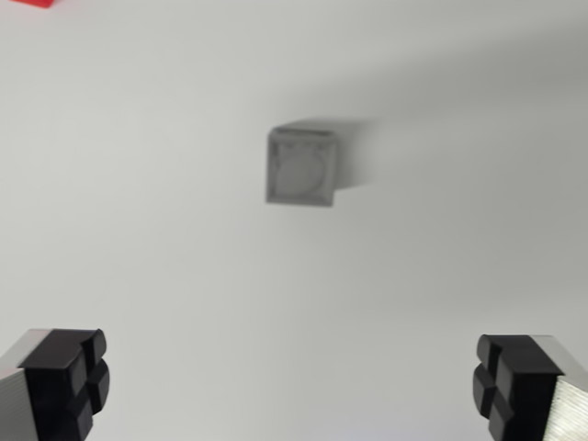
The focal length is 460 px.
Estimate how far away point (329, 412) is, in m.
0.48
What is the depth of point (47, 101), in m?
0.39
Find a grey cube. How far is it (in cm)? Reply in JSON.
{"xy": [300, 155], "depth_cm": 35.4}
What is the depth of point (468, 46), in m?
0.38
